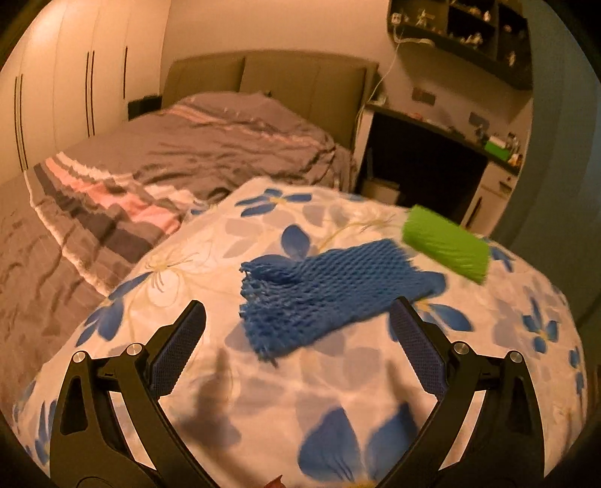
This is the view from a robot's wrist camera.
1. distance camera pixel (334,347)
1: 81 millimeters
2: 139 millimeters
2: 139 millimeters
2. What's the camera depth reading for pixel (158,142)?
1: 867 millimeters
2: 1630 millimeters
1: 867 millimeters
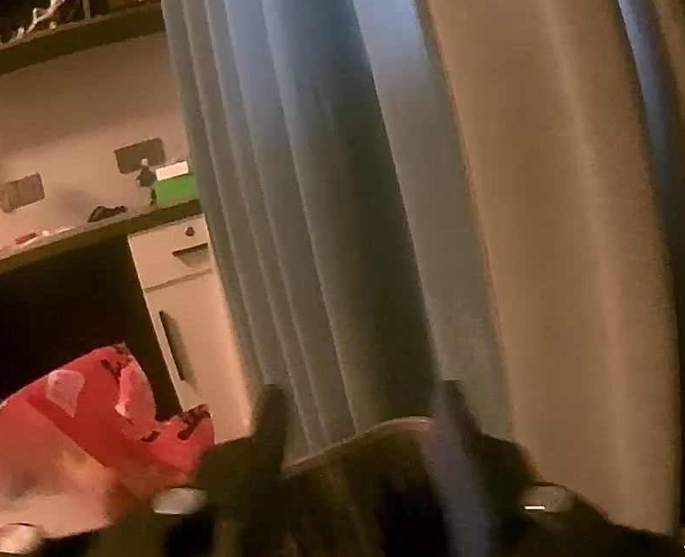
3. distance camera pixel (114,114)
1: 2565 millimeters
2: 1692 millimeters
2: 1692 millimeters
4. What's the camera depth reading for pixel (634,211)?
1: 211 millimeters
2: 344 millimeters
1: 211 millimeters
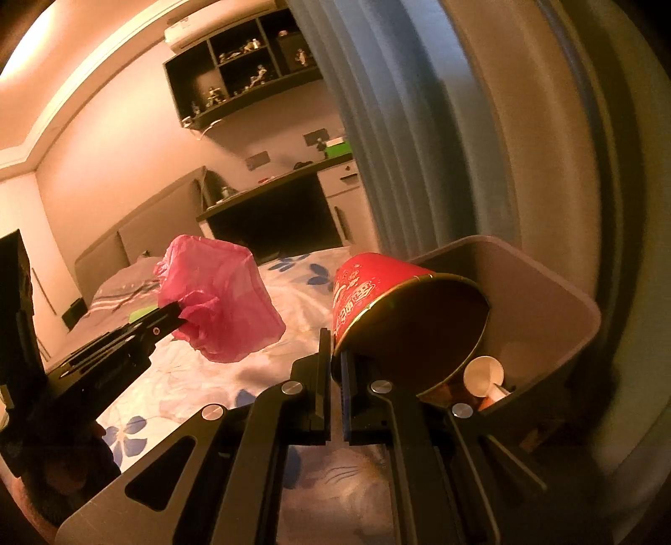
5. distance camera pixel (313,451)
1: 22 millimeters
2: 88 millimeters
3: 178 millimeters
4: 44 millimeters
3: 178 millimeters
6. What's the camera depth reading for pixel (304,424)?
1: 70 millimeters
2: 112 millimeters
1: 70 millimeters
